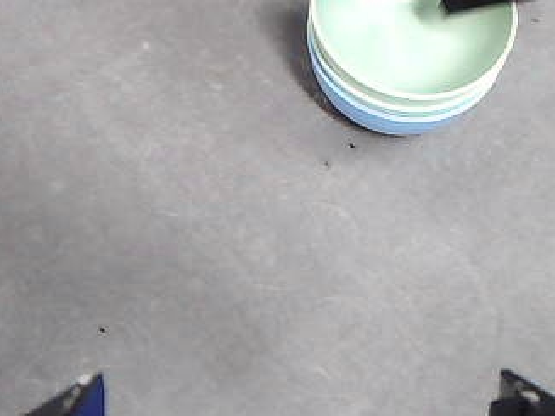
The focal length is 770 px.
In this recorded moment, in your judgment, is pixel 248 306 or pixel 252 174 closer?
pixel 248 306

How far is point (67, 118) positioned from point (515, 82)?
33.8cm

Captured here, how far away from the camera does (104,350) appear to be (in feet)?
1.563

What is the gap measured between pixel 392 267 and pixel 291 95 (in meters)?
0.152

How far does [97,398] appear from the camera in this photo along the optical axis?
0.126 m

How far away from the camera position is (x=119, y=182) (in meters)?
0.531

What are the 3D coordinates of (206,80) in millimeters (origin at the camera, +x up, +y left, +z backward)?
(94, 52, -575)

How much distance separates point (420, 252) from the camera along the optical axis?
52.8 cm

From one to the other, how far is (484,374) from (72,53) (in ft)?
1.210

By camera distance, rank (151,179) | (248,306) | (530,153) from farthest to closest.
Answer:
(530,153) → (151,179) → (248,306)

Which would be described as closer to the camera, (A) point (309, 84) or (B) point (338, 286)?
(B) point (338, 286)

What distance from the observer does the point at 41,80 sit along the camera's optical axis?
561mm

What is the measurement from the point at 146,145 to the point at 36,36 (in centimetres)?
12.1

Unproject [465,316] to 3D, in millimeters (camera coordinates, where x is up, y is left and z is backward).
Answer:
(-73, -126, -510)

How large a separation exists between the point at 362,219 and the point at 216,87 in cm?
14.7

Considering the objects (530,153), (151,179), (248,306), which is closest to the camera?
(248,306)

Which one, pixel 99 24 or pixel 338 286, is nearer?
pixel 338 286

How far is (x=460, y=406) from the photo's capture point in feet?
1.580

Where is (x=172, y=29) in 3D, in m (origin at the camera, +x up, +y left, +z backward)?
(0.135, 0.079, -0.593)

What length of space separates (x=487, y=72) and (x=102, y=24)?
28.4cm

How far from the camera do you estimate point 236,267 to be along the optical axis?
510 millimetres

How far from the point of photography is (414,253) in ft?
1.729

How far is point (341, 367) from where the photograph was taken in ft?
1.594
